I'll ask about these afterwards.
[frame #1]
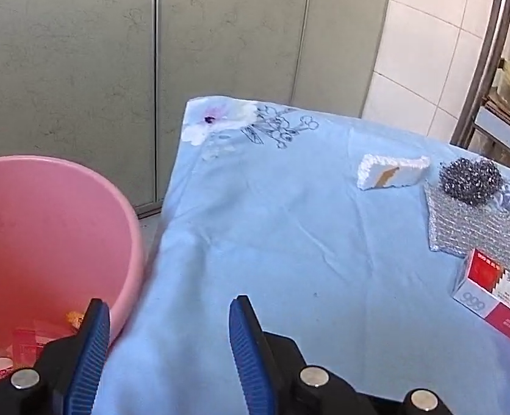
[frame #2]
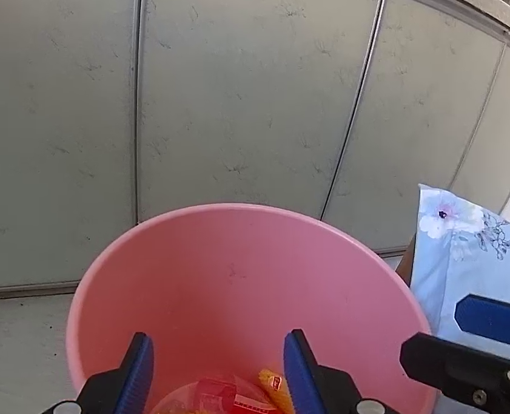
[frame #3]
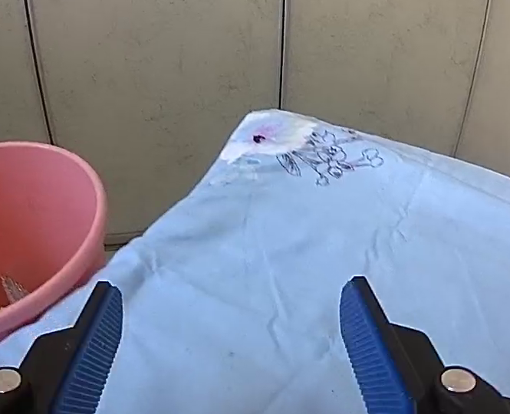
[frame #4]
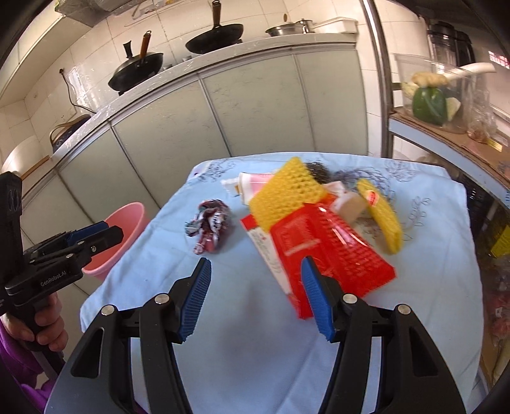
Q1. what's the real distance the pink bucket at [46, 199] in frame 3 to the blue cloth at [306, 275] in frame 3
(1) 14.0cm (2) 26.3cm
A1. (2)

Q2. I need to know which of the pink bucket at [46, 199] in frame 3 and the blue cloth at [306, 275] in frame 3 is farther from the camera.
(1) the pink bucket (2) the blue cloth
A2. (1)

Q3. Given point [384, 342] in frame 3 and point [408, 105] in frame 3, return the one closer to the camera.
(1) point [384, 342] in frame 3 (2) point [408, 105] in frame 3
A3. (1)

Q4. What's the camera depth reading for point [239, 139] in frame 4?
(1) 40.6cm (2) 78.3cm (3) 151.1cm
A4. (2)

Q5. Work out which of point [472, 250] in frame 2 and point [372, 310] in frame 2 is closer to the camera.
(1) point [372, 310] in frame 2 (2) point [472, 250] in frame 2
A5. (1)

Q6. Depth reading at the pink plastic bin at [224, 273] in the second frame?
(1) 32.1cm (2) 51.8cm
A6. (1)

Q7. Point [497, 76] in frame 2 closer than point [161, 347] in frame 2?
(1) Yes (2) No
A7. (2)

